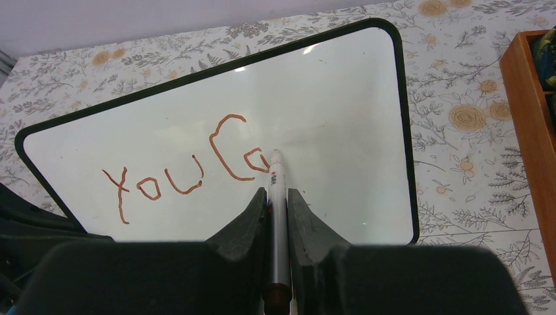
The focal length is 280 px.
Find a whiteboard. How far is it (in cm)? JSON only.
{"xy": [303, 100], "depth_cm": 20.5}
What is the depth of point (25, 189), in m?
0.456
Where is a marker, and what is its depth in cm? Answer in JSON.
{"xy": [277, 291], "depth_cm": 8.2}
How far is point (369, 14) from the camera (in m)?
0.459
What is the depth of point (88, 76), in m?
0.552
